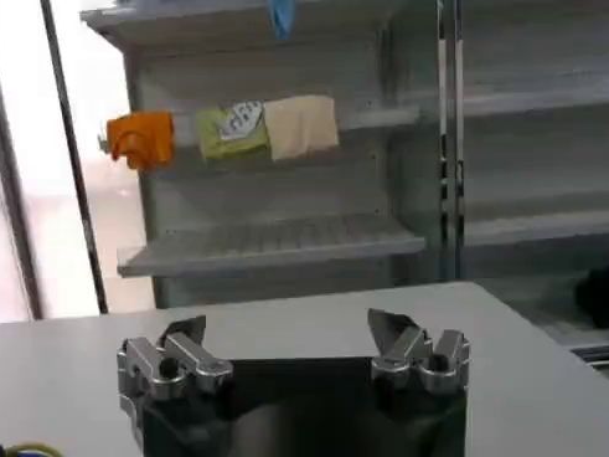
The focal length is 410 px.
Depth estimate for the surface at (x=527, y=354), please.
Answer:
around 45.6 cm
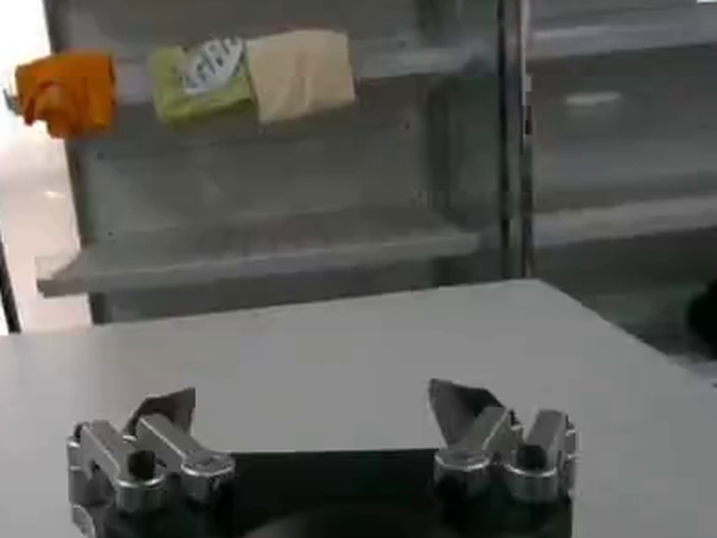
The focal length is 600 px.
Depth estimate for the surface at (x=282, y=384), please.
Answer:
around 47.8 cm
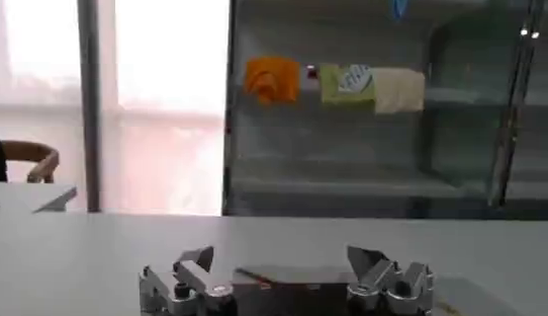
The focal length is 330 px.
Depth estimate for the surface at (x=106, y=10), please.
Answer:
around 160.1 cm
